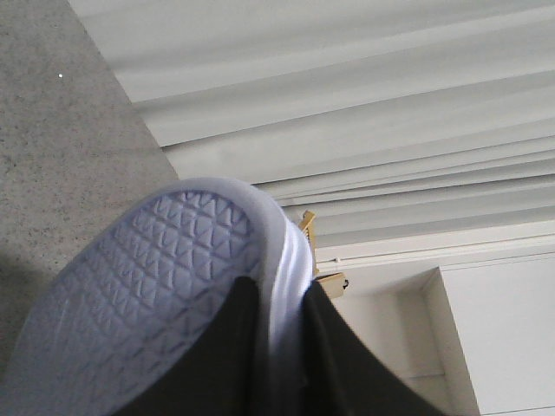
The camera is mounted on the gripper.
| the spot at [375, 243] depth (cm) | 133 |
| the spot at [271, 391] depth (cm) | 9 |
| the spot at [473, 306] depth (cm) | 143 |
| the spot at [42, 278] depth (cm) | 41 |
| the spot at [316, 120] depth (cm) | 79 |
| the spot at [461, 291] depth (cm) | 146 |
